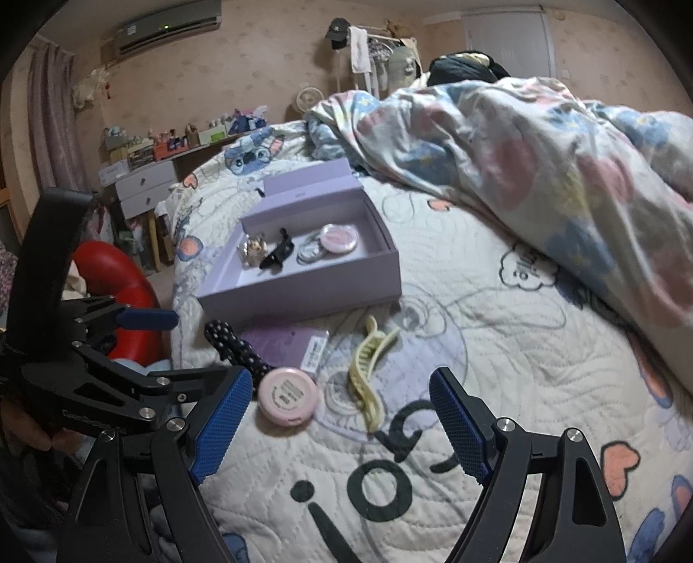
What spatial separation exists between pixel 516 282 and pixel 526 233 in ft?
0.34

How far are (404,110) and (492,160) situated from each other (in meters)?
0.33

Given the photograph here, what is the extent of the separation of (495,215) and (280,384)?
16.37 inches

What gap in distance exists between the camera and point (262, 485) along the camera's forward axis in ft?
0.52

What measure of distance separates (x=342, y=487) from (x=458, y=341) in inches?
6.85

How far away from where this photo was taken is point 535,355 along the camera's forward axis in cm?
21.0

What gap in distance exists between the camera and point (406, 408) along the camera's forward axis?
0.20 meters

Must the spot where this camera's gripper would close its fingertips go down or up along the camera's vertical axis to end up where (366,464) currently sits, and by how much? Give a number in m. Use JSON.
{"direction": "down", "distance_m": 0.090}

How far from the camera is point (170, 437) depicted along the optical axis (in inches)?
2.43

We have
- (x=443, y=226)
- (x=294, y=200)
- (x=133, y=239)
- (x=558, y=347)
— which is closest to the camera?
(x=558, y=347)

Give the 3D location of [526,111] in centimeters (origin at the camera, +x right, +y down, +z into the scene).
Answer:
(30.2, -30.1, 27.7)

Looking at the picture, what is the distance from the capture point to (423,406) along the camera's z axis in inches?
7.95

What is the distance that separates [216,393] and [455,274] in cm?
29.8

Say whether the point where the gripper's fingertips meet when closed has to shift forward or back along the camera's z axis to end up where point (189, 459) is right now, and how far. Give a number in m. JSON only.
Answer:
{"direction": "back", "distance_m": 0.070}

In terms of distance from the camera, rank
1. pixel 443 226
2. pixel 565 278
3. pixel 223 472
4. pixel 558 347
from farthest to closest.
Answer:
pixel 443 226
pixel 565 278
pixel 558 347
pixel 223 472

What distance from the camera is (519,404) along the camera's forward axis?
0.18 m

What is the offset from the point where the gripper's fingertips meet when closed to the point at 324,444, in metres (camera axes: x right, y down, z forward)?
(-0.015, 0.081, 0.059)

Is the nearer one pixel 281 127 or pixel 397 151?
pixel 397 151

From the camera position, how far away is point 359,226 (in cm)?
42.4

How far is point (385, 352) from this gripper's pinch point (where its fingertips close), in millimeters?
130

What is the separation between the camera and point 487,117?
0.35m

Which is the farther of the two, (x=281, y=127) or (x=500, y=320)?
(x=281, y=127)

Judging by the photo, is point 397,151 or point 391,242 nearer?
point 391,242

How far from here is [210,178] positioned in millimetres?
747

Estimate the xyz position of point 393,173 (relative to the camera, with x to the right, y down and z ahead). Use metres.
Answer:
(0.123, -0.290, 0.579)

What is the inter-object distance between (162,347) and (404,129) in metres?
1.00

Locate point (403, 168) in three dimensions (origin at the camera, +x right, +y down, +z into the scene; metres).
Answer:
(0.141, -0.289, 0.545)
